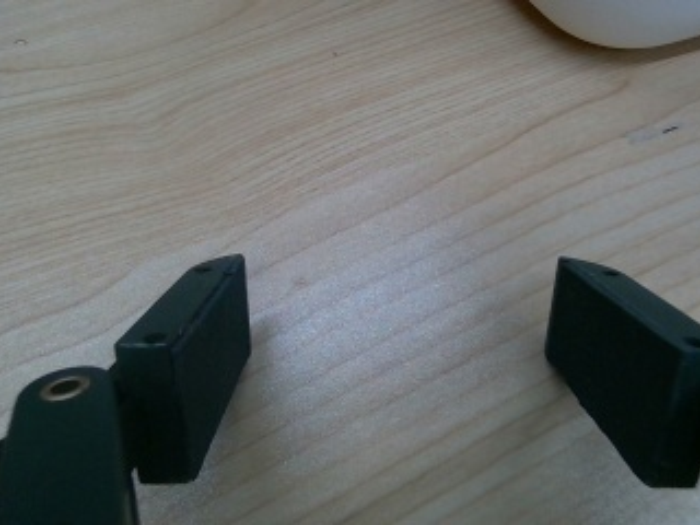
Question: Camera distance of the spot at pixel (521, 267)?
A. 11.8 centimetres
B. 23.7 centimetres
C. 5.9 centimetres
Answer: A

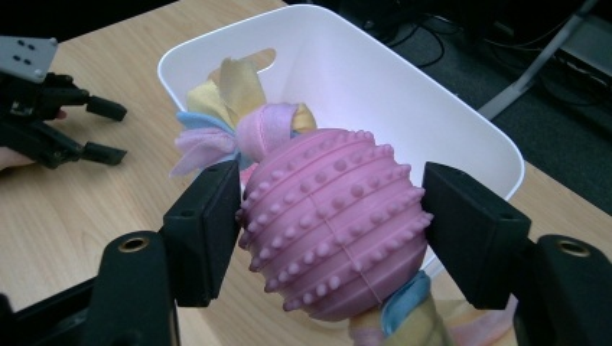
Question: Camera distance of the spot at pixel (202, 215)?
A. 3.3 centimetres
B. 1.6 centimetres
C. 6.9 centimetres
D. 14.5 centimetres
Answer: C

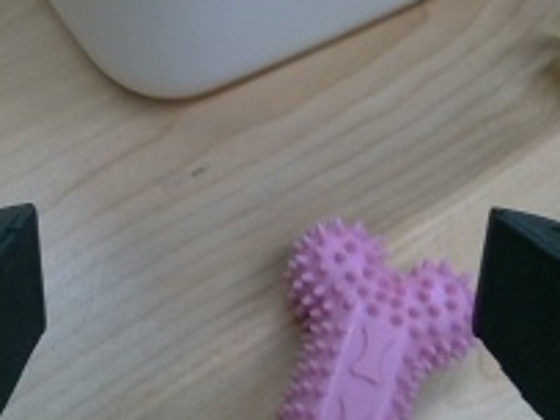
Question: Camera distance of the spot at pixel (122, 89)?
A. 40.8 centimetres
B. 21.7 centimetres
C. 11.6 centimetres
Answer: B

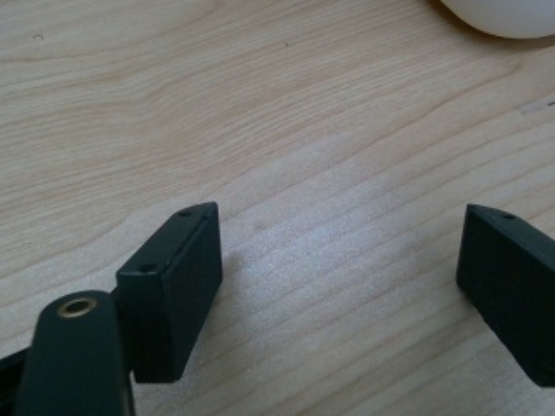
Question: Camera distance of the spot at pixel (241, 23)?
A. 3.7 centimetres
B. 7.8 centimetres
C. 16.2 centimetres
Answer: C

